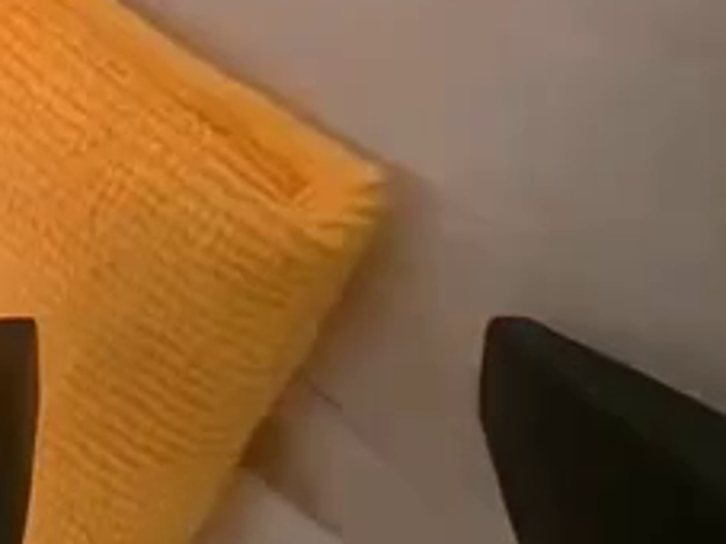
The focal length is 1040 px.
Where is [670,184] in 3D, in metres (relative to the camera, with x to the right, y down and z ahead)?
(0.029, -0.009, 0.106)

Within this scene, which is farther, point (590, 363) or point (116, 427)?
point (116, 427)

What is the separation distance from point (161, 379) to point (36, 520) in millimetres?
29

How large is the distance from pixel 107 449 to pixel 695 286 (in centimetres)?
7.1

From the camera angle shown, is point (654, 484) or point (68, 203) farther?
point (68, 203)

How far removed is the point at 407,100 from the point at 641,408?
43mm

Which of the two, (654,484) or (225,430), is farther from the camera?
(225,430)

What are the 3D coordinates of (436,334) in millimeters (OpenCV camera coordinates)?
(7, 7, 118)

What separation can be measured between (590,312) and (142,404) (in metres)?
0.054

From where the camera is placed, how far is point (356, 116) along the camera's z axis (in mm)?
118

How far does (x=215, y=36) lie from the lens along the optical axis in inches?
4.87

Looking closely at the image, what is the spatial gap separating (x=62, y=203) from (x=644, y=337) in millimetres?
68

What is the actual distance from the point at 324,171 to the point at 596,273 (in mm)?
30

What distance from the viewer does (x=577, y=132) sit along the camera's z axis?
0.108 meters

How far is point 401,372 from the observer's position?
12.0 centimetres

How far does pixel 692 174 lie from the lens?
0.344 feet

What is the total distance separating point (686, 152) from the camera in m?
0.105

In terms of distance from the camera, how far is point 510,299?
114 millimetres

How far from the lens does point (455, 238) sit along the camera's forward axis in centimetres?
11.5

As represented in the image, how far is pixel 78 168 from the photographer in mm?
124

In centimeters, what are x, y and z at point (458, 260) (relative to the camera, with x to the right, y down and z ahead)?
(1.0, -0.1, 11.6)
